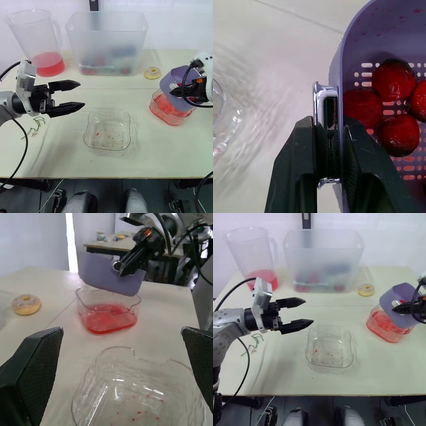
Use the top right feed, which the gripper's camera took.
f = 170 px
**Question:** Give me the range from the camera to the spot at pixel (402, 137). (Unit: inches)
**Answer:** 4.7

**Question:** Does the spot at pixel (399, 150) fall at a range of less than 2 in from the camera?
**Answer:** No.

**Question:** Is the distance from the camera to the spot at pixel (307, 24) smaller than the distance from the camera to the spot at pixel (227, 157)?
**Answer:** No.

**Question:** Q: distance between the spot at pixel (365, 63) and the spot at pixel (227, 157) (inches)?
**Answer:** 9.1

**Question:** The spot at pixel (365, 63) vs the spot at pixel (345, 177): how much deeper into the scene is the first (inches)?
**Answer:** 2.4

